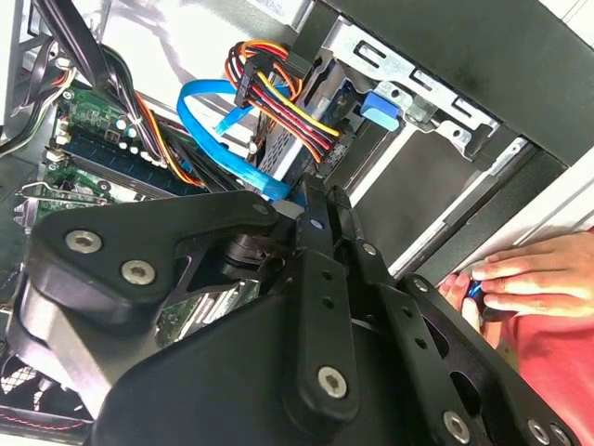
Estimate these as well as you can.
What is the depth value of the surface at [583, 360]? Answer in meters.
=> The depth is 0.578 m.
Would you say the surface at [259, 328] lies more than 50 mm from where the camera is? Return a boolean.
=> True
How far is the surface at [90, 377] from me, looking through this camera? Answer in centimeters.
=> I'd say 6.7 cm.
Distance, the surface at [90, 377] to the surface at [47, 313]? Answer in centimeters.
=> 1.6 cm
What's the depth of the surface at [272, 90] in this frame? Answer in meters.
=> Around 0.160 m.
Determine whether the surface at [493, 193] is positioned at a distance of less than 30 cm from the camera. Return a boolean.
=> True
